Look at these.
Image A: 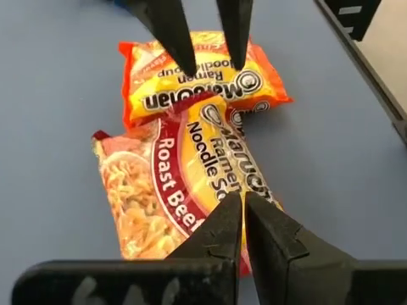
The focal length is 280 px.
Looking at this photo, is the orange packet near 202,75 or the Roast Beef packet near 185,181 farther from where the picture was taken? Farther: the orange packet
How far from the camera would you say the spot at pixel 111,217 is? About 197mm.
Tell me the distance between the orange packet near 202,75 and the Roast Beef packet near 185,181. They're about 105mm apart.
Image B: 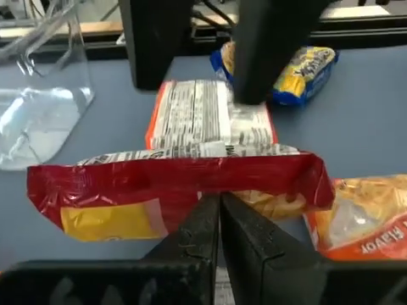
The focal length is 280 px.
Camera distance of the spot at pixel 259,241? Estimated at 66mm.
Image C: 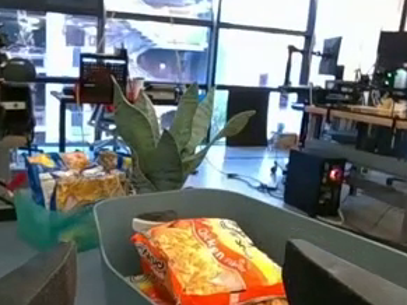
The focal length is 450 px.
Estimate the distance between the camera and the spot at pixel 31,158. Looks like 629mm.
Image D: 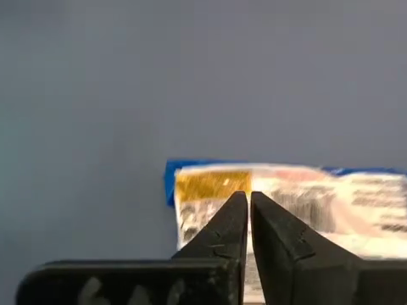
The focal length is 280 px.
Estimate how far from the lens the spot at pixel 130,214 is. Looks like 157mm.
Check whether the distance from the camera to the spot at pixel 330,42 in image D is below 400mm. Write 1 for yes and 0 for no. 1
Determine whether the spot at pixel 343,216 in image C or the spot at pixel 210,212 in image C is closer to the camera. the spot at pixel 210,212 in image C
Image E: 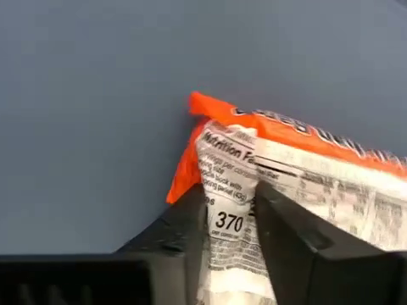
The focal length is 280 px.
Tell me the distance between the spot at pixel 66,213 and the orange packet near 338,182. Roughly 114mm in a straight line.
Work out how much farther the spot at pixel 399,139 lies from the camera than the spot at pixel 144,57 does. Just about 23mm.
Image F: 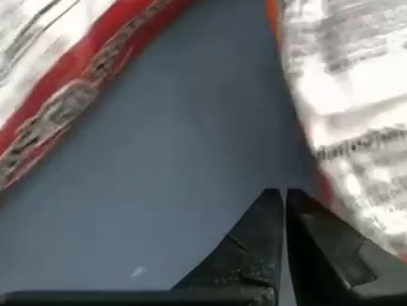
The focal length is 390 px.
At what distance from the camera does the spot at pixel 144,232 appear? 127mm from the camera.
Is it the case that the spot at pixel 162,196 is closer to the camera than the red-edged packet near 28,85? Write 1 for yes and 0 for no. 0
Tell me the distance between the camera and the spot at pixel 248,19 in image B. The depth is 66mm.
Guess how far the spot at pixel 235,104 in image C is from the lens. Estimated at 4779mm.
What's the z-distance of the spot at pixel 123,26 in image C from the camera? It's roughly 4392mm from the lens.
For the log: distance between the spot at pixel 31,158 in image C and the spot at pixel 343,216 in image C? They're about 3352mm apart.
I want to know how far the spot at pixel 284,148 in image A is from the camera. 223mm, roughly.
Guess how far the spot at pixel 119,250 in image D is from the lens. It's about 154mm away.
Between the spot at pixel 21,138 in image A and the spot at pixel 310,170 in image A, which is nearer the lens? Pretty sure it's the spot at pixel 310,170 in image A.
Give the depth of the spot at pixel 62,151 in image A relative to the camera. Around 234mm.
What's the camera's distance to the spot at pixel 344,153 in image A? 217mm or so.
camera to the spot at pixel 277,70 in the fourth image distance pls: About 169mm from the camera.
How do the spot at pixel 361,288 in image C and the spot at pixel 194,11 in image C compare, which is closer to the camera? The spot at pixel 361,288 in image C is the nearer one.
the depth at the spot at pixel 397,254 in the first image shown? 171mm, roughly.
